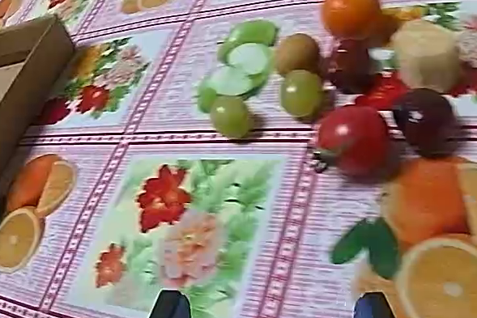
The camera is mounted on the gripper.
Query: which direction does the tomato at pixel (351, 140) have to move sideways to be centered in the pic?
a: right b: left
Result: b
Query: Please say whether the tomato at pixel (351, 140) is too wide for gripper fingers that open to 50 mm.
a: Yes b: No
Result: b
